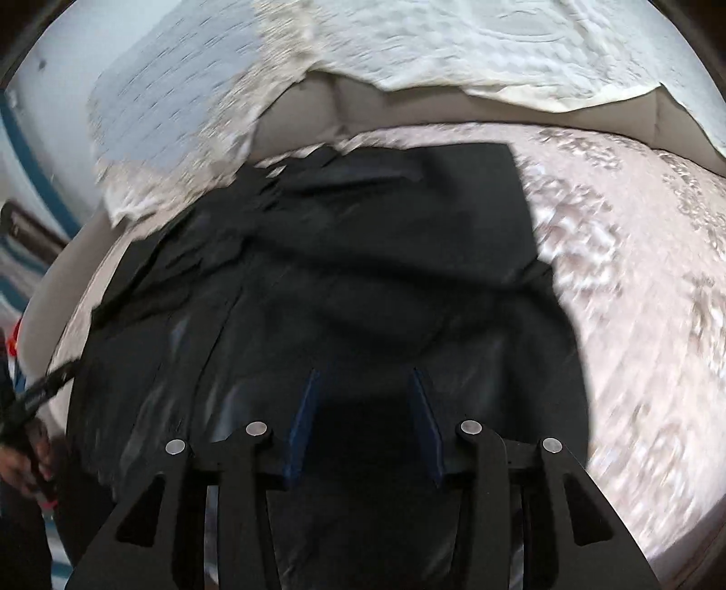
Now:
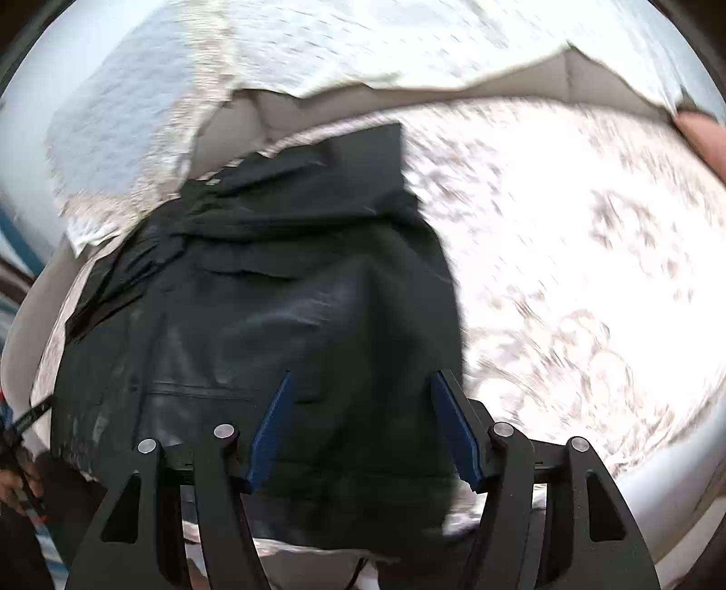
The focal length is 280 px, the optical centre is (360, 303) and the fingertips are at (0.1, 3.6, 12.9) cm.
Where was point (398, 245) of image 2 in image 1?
[538, 332]
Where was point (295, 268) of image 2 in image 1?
[398, 326]
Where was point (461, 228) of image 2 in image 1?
[585, 306]
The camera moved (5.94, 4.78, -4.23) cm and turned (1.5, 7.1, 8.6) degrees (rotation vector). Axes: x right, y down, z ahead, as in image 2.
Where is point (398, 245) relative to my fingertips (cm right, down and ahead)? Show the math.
In image 1: (538, 332)
Lens distortion: too large to triangulate
Depth ≈ 18.7 cm
Right of the camera = (x − centre x) × depth / focal length = (398 − 360) × 18.7 / 280 = 2.5 cm
Down from the camera = (y − centre y) × depth / focal length = (245 − 303) × 18.7 / 280 = -3.9 cm
From the fingertips = (right, down, depth) − fingertips = (2.5, -3.9, 18.7) − (0.1, 3.6, 12.9) = (2.4, -7.5, 5.8) cm
Between the fingers? no
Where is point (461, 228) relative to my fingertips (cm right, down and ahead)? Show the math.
In image 1: (585, 306)
Lens distortion: too large to triangulate
Depth ≈ 21.7 cm
Right of the camera ≈ 8.4 cm
Down from the camera ≈ -6.3 cm
From the fingertips = (right, down, depth) − fingertips = (8.4, -6.3, 21.7) − (0.1, 3.6, 12.9) = (8.3, -9.9, 8.8) cm
Between the fingers? no
